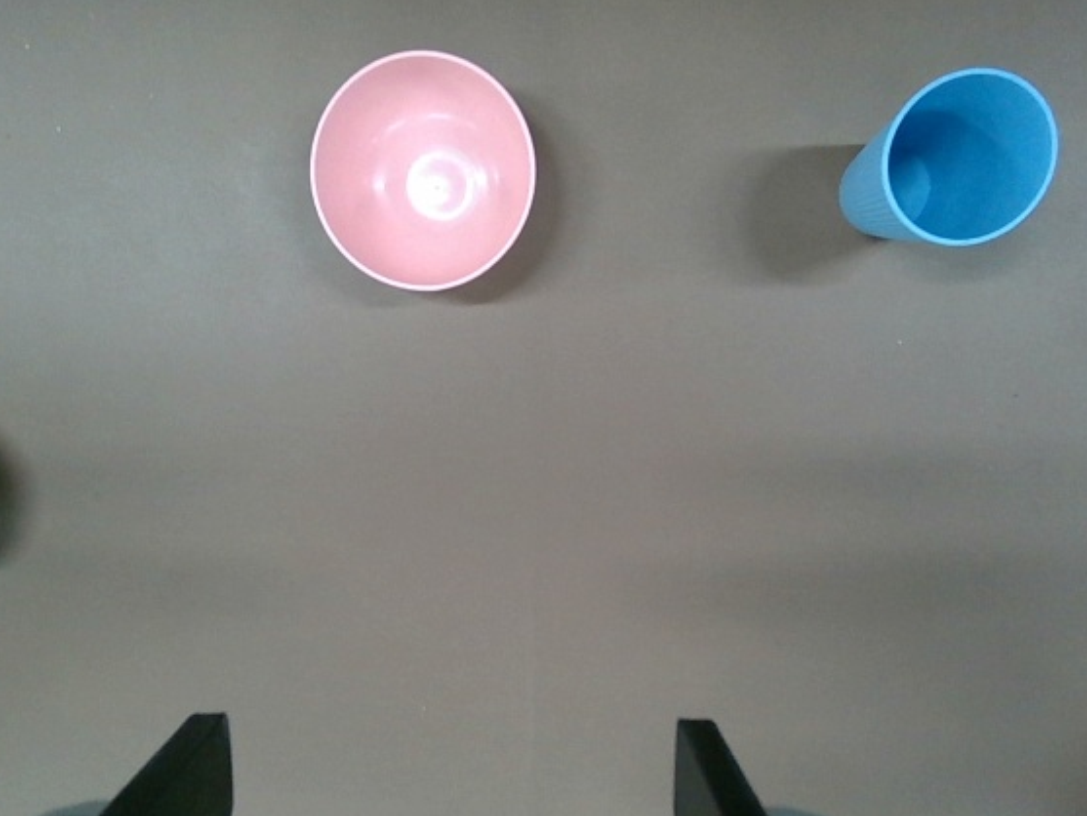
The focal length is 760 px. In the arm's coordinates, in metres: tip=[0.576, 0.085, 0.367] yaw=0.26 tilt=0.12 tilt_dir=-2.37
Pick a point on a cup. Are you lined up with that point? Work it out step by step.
Cup: at (955, 163)
Spot straight below the gripper: (542, 454)
Error right in the picture ≈ 0.243 m
Error up in the picture ≈ 0.181 m
Picture right, in the arm's axes = (cos(yaw), sin(yaw)) = (cos(0.26), sin(0.26)) = (0.966, 0.257)
Picture up, in the arm's axes = (-sin(yaw), cos(yaw)) = (-0.257, 0.966)
Move = error right * picture right + error up * picture up = 0.243 * (0.966, 0.257) + 0.181 * (-0.257, 0.966) = (0.188, 0.237) m
New position = tip + move = (0.576, 0.085) + (0.188, 0.237) = (0.764, 0.322) m
Length of the move = sqrt(0.188^2 + 0.237^2) = 0.303 m
Lined up (within 0.02 m)? 0.303 >= 0.02, so no
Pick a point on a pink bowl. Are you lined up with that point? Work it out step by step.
Pink bowl: at (424, 170)
Spot straight below the gripper: (542, 454)
Error right in the picture ≈ -0.076 m
Error up in the picture ≈ 0.187 m
Picture right, in the arm's axes = (cos(yaw), sin(yaw)) = (cos(0.26), sin(0.26)) = (0.966, 0.257)
Picture up, in the arm's axes = (-sin(yaw), cos(yaw)) = (-0.257, 0.966)
Move = error right * picture right + error up * picture up = -0.076 * (0.966, 0.257) + 0.187 * (-0.257, 0.966) = (-0.121, 0.161) m
New position = tip + move = (0.576, 0.085) + (-0.121, 0.161) = (0.455, 0.246) m
Length of the move = sqrt((-0.121)^2 + 0.161^2) = 0.201 m
Lined up (within 0.02 m)? 0.201 >= 0.02, so no
